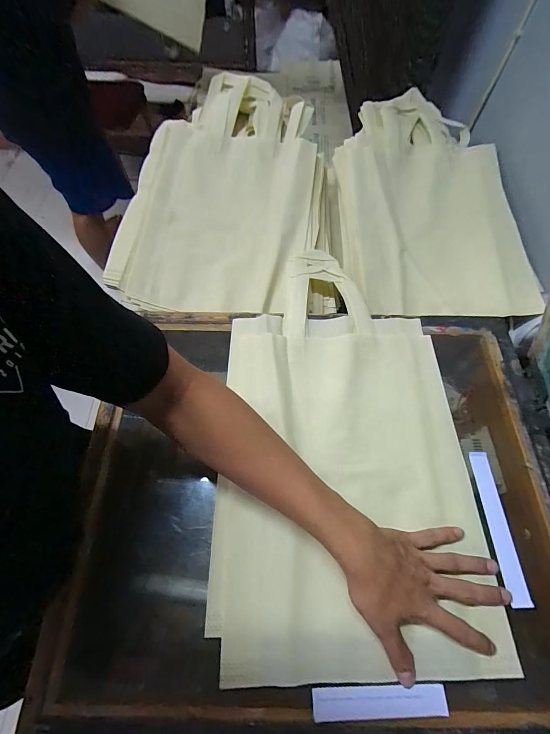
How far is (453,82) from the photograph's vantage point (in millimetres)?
882

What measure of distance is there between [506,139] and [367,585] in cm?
114.8

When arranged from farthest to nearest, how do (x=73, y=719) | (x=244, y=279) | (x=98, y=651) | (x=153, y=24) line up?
(x=153, y=24), (x=244, y=279), (x=98, y=651), (x=73, y=719)

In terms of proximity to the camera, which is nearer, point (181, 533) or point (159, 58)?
point (181, 533)

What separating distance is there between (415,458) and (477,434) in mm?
183

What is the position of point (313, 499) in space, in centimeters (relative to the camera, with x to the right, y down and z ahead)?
(3.7, 12.7, 33.7)

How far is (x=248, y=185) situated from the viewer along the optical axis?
0.71 m

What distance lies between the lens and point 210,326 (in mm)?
555

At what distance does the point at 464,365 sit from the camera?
0.62 m

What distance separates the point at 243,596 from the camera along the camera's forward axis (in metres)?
0.38

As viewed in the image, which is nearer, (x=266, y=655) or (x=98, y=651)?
(x=266, y=655)

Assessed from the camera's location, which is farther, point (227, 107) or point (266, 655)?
point (227, 107)

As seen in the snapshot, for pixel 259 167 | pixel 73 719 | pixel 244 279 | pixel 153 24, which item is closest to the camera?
pixel 73 719

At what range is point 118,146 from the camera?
2179 mm

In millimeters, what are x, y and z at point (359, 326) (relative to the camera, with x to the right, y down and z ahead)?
(128, -62, 532)

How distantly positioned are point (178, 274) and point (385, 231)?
42.2 centimetres

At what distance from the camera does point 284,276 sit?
59.9 cm

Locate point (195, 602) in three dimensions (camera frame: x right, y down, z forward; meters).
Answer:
(-0.102, 0.302, 0.452)

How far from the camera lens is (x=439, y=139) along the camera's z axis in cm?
78.5

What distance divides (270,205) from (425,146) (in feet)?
1.28

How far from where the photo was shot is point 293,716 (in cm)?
33.7

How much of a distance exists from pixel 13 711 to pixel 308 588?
1.32 metres

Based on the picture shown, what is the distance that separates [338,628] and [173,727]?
178mm
